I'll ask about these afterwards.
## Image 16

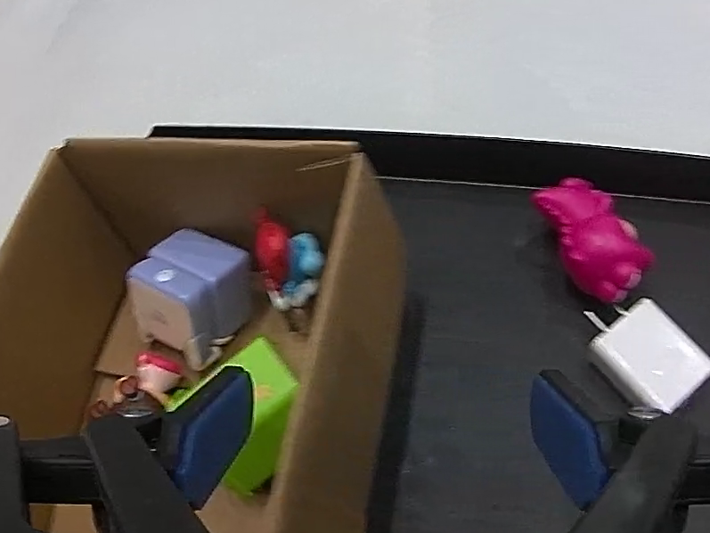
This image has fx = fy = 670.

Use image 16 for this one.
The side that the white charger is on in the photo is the right.
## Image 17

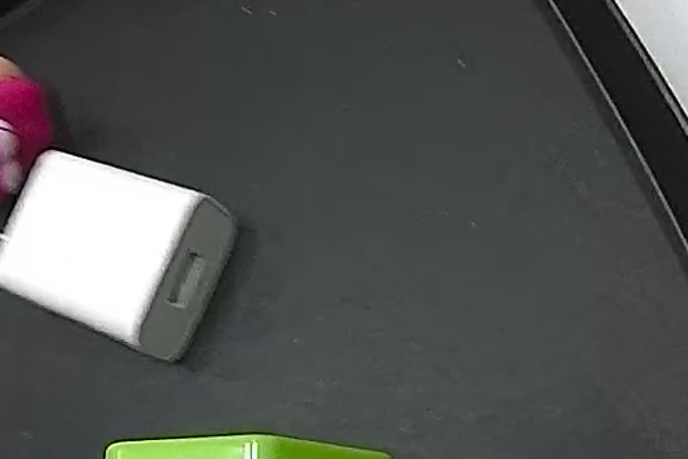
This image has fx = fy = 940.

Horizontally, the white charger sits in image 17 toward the left.
